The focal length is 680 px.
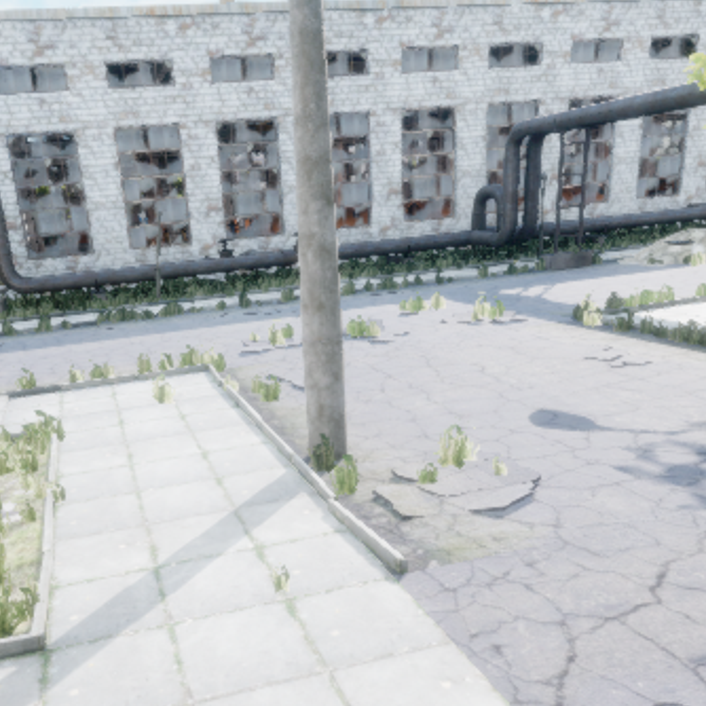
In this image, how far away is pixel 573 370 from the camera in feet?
41.5

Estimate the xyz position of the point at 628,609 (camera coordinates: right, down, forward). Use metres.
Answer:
(2.10, 2.02, 5.42)

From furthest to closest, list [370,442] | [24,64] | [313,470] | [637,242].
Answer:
[637,242], [24,64], [370,442], [313,470]

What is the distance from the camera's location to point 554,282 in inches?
948

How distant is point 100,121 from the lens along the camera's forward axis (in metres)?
29.3

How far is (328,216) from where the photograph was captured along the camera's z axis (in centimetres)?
817

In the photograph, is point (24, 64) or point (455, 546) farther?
point (24, 64)

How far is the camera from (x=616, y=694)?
447 cm

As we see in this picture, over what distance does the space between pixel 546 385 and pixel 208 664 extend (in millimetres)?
8425

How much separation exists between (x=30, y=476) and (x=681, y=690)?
7092 mm

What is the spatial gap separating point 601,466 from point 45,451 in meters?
7.48

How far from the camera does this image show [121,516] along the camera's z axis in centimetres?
719

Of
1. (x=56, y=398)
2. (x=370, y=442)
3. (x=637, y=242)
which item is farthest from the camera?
(x=637, y=242)

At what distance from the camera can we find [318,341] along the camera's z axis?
27.5ft

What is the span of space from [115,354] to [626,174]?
32.2 metres

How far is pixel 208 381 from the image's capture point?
1318 centimetres

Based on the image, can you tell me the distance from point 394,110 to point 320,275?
28.2 meters

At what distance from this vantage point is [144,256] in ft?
101

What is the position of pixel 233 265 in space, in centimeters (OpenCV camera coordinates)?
(-505, -350, 2809)

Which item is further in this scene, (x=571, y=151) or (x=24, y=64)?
(x=571, y=151)

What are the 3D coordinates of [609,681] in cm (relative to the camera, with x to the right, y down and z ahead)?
(169, 221, 459)

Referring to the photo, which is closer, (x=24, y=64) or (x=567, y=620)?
(x=567, y=620)

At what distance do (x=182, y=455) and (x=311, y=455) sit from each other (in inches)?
76.6
